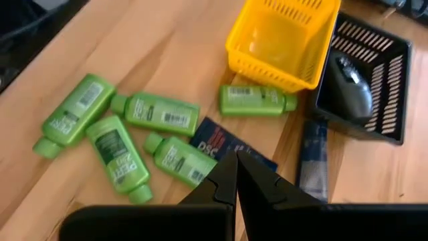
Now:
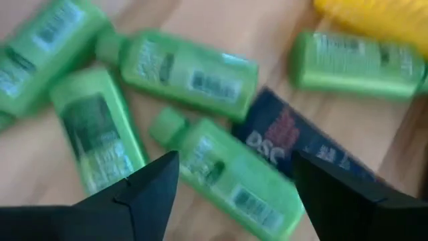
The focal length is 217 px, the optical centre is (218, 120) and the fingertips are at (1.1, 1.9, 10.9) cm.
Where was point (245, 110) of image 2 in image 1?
[194, 130]
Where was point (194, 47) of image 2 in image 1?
[164, 100]
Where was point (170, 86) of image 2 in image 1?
[152, 122]
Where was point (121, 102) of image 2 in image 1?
[126, 132]
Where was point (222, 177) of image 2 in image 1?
[184, 165]
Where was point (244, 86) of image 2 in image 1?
[192, 118]
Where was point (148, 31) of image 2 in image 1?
[138, 94]
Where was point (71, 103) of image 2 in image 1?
[99, 136]
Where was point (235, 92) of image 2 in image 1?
[188, 121]
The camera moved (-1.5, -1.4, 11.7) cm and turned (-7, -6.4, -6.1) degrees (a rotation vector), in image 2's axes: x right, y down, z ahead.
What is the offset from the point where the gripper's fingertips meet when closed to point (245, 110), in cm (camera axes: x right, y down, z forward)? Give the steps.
Same point in image 1: (194, 130)
Lens distortion: small
Corrected for the turn = (194, 130) rotated by (7, 6.4, 6.1) degrees = (219, 102)
Disparity in x = 219 − 245 = -26 px
Pixels from centre = 219 − 218 = 1 px
Depth = (focal length × move right − pixels from centre × move ahead) ÷ disparity = (217 × (-1.5) − 1 × 11.7) ÷ (-26) = (-325.5 − 11.7) ÷ (-26) = -337.2 ÷ (-26) = 13.0 cm
Right of the camera = (x − centre x) × depth ÷ focal length = (245 − 218) × 13.0 ÷ 217 = 1.6 cm
Down from the camera = (y − centre y) × depth ÷ focal length = (110 − 120) × 13.0 ÷ 217 = -0.6 cm
From the fingertips = (right, down, depth) − fingertips = (1.6, -0.6, 13.0) − (1.1, 1.9, 10.9) = (0.5, -2.5, 2.1) cm
Would the fingertips close on that exact spot? no
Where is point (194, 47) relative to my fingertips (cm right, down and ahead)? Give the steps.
Same point in image 1: (164, 100)
Lens distortion: small
Corrected for the turn = (164, 100) rotated by (7, 6.4, 6.1) degrees = (192, 69)
Disparity in y = 69 − 47 = 22 px
Pixels from centre = 69 − 120 = -51 px
Depth = (focal length × move down − pixels from centre × move ahead) ÷ disparity = (217 × (-1.4) − (-51) × 11.7) ÷ 22 = (-303.8 − (-596.7)) ÷ 22 = 292.9 ÷ 22 = 13.3 cm
Right of the camera = (x − centre x) × depth ÷ focal length = (194 − 218) × 13.3 ÷ 217 = -1.5 cm
Down from the camera = (y − centre y) × depth ÷ focal length = (47 − 120) × 13.3 ÷ 217 = -4.5 cm
From the fingertips = (right, down, depth) − fingertips = (-1.5, -4.5, 13.3) − (1.1, 1.9, 10.9) = (-2.6, -6.4, 2.4) cm
Would the fingertips close on that exact spot? no
